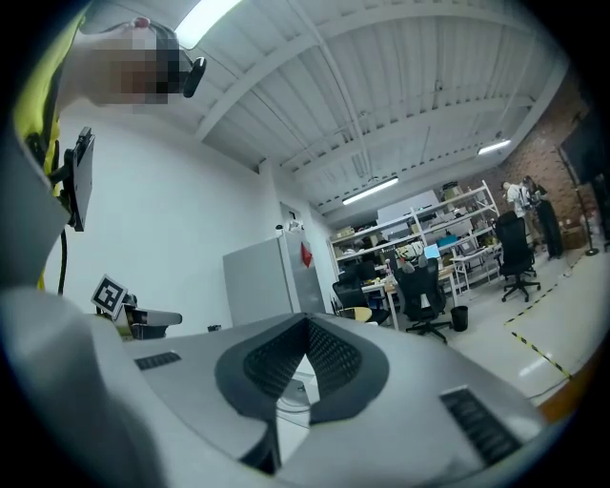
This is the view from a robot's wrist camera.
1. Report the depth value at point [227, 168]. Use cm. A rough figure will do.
143 cm
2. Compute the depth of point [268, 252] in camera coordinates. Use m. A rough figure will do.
0.86 m
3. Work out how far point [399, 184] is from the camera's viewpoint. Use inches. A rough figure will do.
123 in
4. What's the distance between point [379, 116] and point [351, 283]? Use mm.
2527 mm
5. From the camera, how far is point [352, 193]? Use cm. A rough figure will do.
349 cm
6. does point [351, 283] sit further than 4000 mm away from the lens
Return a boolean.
false
